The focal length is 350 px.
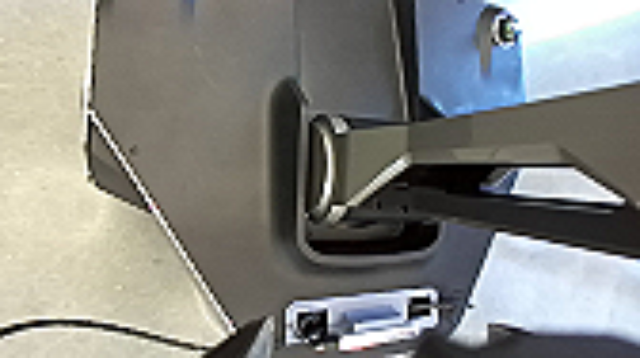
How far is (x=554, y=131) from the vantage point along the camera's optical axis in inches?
7.06

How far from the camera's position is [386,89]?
0.528m

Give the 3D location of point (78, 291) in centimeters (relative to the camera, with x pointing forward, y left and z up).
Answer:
(62.0, 43.5, -20.2)

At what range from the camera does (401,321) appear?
43.8 cm

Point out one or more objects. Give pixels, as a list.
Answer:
- thin black cable [85,325]

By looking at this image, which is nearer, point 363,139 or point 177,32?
point 363,139

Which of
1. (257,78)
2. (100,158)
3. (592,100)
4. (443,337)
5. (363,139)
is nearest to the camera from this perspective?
(592,100)

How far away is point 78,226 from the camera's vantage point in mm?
628

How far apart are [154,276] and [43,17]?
0.497 metres

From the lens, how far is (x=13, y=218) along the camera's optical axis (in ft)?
1.912

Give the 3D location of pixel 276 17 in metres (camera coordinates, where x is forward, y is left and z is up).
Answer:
(0.436, 0.055, 0.205)

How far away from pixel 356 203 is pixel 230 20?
10.64 inches

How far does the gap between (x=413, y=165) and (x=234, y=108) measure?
0.219m

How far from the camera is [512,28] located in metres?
0.573

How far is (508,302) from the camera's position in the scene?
3.487ft

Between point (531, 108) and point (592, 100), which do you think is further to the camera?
point (531, 108)

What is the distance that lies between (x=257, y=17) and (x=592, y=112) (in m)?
0.376

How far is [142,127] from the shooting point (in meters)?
0.371
